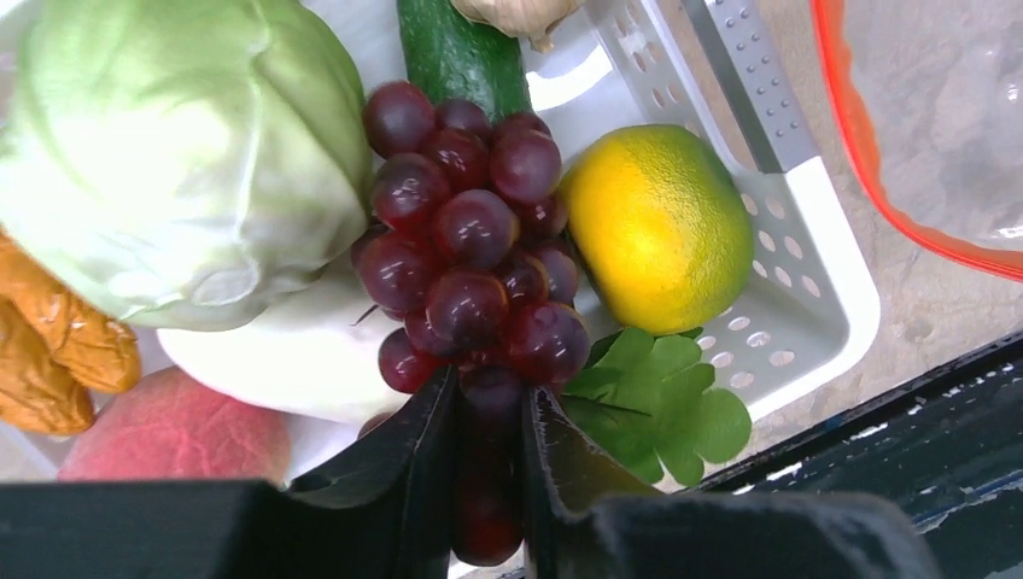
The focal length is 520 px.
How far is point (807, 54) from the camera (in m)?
0.21
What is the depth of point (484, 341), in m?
0.12
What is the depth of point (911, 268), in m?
0.24
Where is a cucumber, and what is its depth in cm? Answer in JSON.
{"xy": [463, 59], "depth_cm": 17.1}
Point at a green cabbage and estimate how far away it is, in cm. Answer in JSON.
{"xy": [186, 157], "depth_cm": 10.7}
